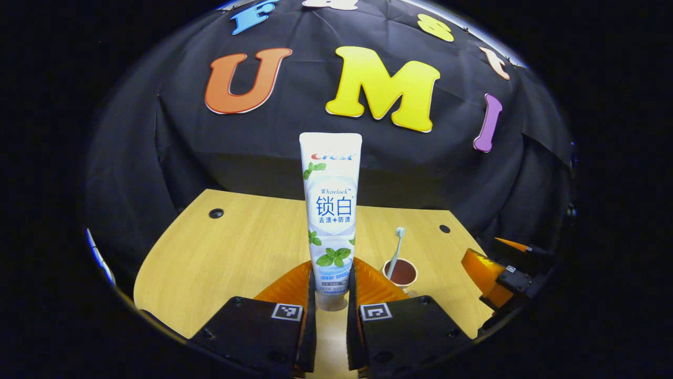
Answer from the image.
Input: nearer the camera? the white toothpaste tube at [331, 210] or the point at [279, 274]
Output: The white toothpaste tube at [331, 210].
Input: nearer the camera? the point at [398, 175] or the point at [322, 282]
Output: The point at [322, 282].
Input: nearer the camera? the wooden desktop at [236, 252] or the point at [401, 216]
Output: The wooden desktop at [236, 252].
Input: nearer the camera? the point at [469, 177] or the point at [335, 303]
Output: The point at [335, 303].
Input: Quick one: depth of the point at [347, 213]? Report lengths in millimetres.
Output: Approx. 100 millimeters.
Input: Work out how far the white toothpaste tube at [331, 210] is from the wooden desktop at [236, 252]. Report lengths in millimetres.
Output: Approx. 369 millimeters.
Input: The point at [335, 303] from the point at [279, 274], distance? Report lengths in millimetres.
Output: Approx. 252 millimeters.
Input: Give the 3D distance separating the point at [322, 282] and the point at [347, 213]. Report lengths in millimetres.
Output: Approx. 66 millimeters.
